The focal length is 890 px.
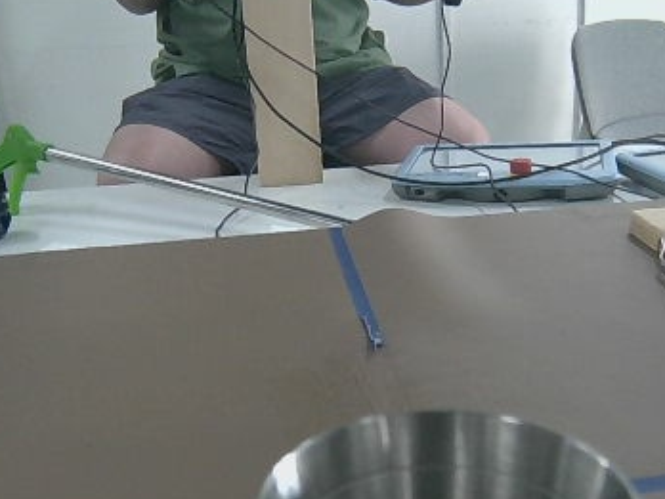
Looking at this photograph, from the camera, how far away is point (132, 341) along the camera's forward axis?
0.522m

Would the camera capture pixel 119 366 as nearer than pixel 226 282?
Yes

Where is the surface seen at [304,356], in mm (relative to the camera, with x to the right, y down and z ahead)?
(-15, 59, 485)

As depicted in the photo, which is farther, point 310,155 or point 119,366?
point 310,155

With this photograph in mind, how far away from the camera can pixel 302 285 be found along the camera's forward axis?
0.596m

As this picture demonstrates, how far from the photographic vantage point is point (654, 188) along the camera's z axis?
112.7 centimetres

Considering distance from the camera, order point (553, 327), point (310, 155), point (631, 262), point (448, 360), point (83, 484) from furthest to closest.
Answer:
point (310, 155), point (631, 262), point (553, 327), point (448, 360), point (83, 484)

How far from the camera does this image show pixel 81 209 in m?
1.261

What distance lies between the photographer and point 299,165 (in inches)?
51.17

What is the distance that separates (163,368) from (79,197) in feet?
2.934

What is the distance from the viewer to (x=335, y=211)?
117.0 centimetres

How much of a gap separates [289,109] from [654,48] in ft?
4.638

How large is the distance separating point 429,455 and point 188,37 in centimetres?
149.2

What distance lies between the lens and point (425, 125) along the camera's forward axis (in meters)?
1.505

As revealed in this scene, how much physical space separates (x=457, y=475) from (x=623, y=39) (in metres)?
2.250

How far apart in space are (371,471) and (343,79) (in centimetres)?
145.1

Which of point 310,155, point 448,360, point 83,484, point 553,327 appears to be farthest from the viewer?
point 310,155

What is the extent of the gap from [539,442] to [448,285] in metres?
0.380

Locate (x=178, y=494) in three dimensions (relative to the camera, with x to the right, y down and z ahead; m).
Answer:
(-0.064, 0.101, 0.364)

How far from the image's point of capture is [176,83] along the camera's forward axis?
1.594 meters

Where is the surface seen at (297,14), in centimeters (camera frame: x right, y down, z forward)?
(-4.7, -32.0, 124.5)

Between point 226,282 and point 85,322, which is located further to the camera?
point 226,282

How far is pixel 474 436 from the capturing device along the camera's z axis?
20.6cm
